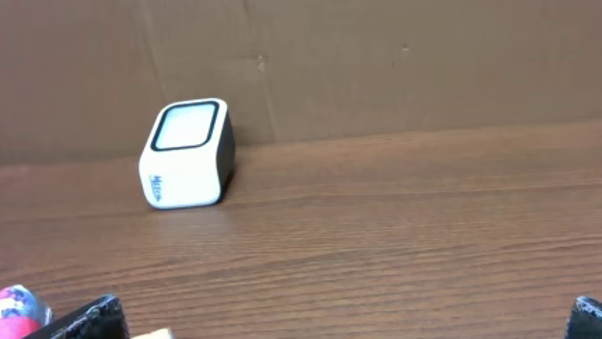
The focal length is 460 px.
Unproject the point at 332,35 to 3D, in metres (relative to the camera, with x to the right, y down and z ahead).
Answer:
(0.042, -0.173, 0.580)

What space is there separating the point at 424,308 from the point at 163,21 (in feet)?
1.618

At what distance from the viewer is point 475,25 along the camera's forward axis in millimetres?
541

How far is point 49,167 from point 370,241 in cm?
54.5

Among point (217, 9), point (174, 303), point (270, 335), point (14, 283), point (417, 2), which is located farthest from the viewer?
point (217, 9)

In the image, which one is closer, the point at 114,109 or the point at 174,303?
the point at 174,303

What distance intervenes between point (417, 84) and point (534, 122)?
16.6 cm

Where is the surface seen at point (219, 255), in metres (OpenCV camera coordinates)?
(-0.076, 0.081, 0.441)

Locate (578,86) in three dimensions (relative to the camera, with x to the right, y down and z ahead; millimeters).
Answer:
(359, -107, 550)

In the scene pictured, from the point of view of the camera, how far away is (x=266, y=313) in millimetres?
360

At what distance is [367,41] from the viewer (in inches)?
22.64

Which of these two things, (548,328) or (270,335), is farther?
(270,335)

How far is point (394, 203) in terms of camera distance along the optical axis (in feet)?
1.530

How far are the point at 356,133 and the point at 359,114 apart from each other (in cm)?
3.0

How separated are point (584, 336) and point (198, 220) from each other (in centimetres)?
45.2

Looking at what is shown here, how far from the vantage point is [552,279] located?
33.2cm

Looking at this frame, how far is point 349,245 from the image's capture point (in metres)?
0.417

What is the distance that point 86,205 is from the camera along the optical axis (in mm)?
584

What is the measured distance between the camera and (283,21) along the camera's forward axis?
583 mm

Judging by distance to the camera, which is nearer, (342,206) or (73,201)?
(342,206)

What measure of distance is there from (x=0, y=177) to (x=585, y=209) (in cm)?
78.3

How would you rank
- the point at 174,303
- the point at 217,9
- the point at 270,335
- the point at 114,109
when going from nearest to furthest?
the point at 270,335
the point at 174,303
the point at 217,9
the point at 114,109

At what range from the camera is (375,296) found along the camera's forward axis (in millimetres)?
354
